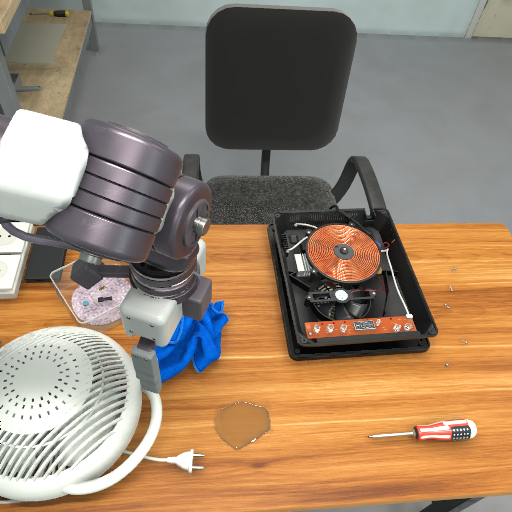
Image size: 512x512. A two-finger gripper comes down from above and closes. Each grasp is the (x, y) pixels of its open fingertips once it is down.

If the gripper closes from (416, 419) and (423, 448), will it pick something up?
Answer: Yes

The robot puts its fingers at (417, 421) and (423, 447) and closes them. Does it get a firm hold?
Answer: Yes

